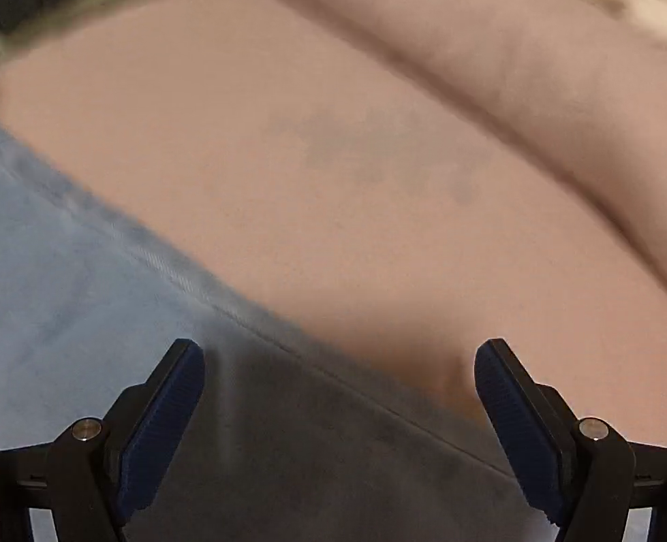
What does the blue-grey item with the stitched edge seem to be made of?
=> Soft fabric
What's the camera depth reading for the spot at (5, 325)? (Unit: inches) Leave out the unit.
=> 4.7
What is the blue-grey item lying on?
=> It is lying on a soft-looking, pinkish-beige surface.
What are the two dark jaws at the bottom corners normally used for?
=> They are used to grip and pick up objects.
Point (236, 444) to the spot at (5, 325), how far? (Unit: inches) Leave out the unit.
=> 3.7
